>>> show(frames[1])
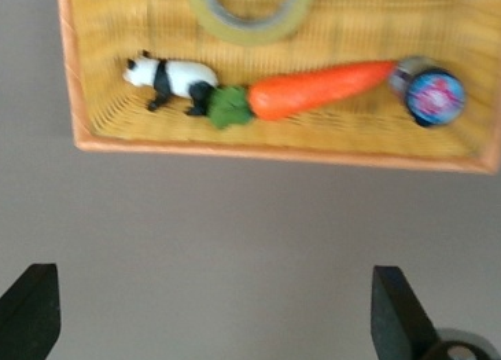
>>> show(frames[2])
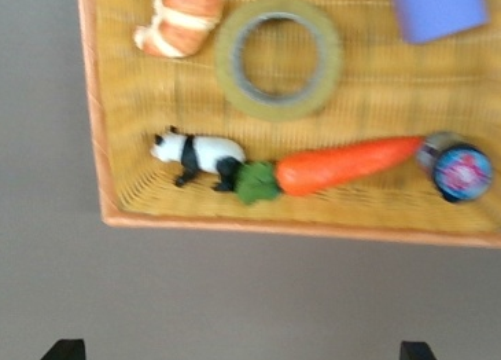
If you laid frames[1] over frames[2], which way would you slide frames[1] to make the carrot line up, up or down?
down
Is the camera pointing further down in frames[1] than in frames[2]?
yes
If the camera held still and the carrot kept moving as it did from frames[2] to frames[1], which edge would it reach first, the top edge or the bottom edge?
the top edge
